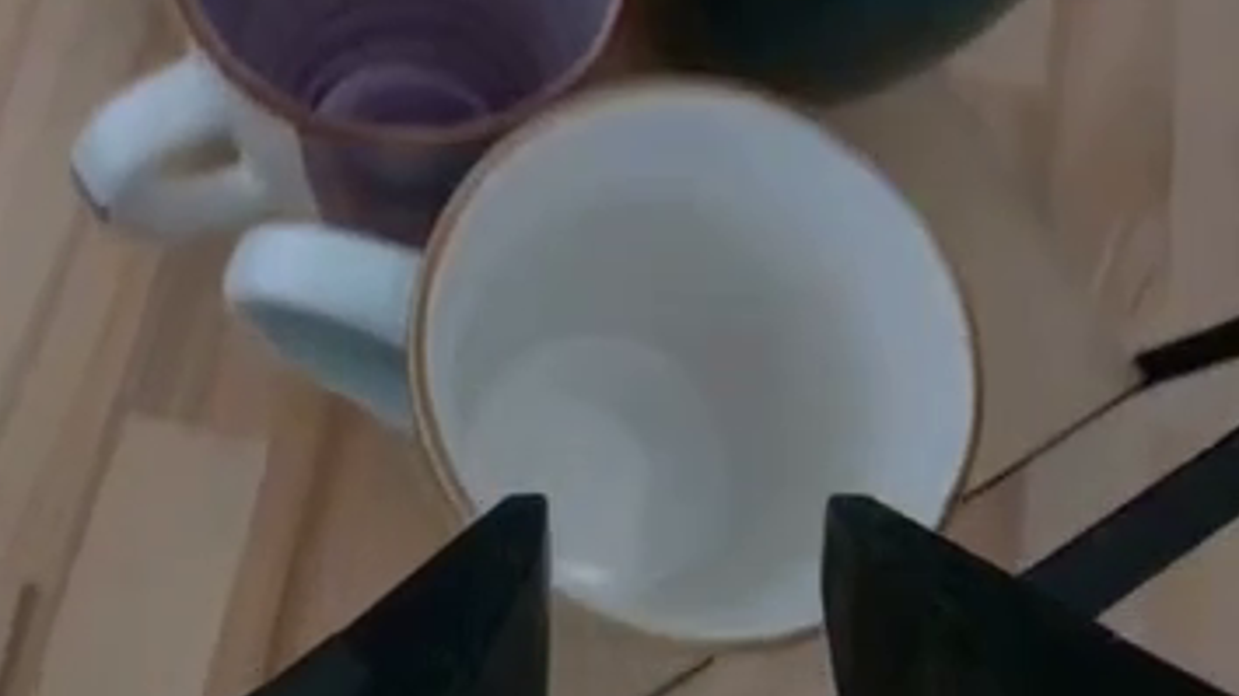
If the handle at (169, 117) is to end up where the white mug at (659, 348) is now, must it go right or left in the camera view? right
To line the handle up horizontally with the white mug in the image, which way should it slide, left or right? right
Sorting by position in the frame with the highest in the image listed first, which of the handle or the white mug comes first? the handle
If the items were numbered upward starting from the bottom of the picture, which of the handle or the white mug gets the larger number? the handle
